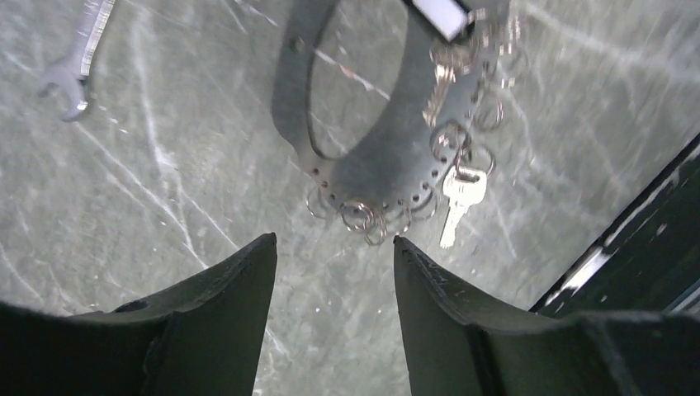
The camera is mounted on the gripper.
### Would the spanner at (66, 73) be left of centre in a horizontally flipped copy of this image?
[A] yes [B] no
B

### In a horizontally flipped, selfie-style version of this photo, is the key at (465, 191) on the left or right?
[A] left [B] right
A

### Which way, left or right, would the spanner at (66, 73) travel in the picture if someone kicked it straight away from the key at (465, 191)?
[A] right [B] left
B

